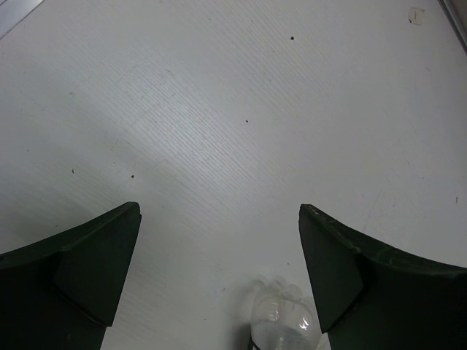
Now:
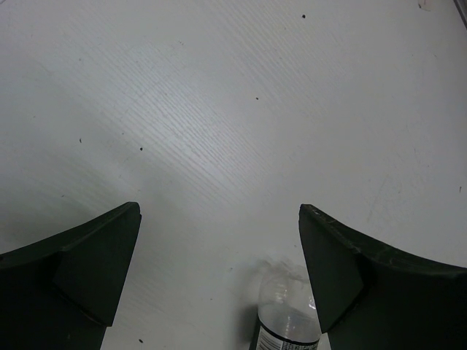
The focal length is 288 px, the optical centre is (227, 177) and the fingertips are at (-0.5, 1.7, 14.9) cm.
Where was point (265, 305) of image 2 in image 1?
[258, 324]
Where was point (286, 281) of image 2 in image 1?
[278, 300]
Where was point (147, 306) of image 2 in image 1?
[139, 327]
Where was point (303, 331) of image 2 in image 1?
out of view
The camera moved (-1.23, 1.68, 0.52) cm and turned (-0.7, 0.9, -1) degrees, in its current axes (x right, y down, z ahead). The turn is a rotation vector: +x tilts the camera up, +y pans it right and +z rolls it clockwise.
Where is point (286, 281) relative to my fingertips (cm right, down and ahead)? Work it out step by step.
In image 1: (278, 300)
Lens distortion: small, but the point shifts too little to triangulate reliably
Estimated depth ≈ 24.3 cm
Right of the camera = (x - centre x) × depth / focal length = (286 - 227) × 24.3 / 288 = 5.0 cm
Down from the camera = (y - centre y) × depth / focal length = (281 - 177) × 24.3 / 288 = 8.8 cm
From the fingertips = (right, down, depth) - fingertips = (5.0, 8.8, 24.3) - (-0.5, 1.7, 14.9) = (5.5, 7.1, 9.4) cm
Between the fingers? no
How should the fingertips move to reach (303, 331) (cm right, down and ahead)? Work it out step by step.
In image 1: out of view, so can't triangulate
Estimated depth ≈ 22.8 cm
Right of the camera = (x - centre x) × depth / focal length = (303 - 227) × 22.8 / 288 = 6.0 cm
Down from the camera = (y - centre y) × depth / focal length = (331 - 177) × 22.8 / 288 = 12.2 cm
From the fingertips = (right, down, depth) - fingertips = (6.0, 12.2, 22.8) - (-0.5, 1.7, 14.9) = (6.5, 10.5, 7.9) cm
Between the fingers? no
